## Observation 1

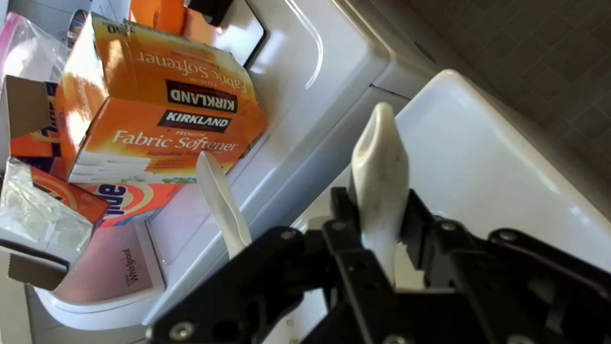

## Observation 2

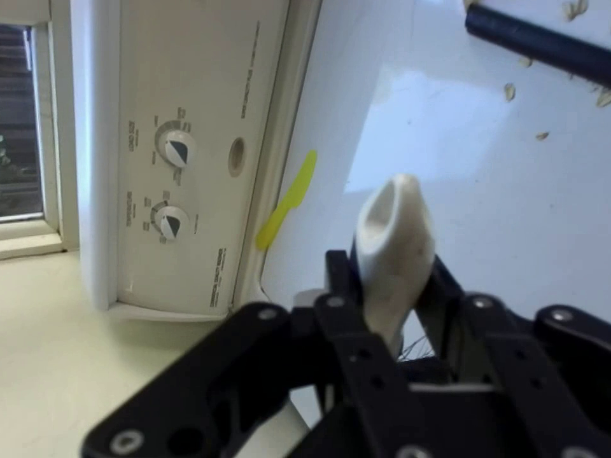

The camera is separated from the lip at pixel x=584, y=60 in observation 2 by 247 millimeters.
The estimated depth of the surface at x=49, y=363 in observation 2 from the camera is 601 millimeters.
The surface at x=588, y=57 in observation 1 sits 975 millimeters from the camera.
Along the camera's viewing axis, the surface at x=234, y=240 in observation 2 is 578 millimeters out.
